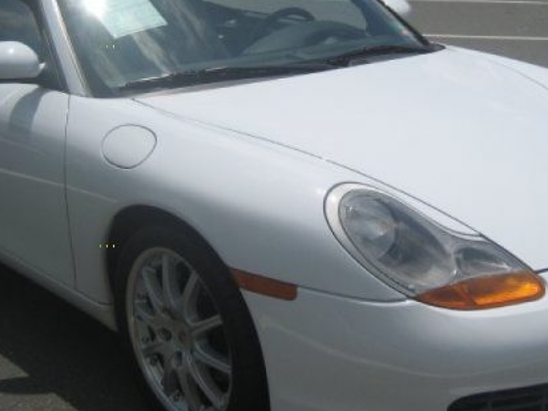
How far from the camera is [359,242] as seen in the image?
2.49 meters

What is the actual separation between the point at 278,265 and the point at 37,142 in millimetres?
1170

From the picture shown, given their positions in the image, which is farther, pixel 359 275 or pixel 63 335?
pixel 63 335

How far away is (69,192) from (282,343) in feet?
3.21

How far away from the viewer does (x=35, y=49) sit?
3653 millimetres

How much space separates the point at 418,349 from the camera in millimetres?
2366

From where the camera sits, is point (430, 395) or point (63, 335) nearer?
point (430, 395)

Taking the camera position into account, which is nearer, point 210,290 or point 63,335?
point 210,290

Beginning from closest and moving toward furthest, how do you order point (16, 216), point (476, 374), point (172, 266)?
point (476, 374) < point (172, 266) < point (16, 216)

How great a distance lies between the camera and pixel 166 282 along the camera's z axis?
2.92m

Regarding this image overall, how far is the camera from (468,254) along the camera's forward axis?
2502 millimetres

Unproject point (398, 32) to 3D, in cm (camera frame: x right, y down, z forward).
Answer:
(49, -69, 399)

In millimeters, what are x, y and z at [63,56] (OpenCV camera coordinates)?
(-694, -494, 3424)

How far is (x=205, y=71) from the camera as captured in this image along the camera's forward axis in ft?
11.2

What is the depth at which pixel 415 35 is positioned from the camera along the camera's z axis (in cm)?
404

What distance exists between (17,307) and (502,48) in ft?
20.0

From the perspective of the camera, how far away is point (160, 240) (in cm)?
283

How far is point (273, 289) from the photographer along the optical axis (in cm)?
254

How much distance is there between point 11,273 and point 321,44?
166 centimetres

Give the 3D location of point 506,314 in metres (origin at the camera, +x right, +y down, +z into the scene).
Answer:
(0.55, 0.26, 2.39)

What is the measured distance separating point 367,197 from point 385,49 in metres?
1.31

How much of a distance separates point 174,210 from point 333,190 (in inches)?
17.8

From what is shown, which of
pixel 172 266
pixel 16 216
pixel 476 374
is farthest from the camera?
pixel 16 216
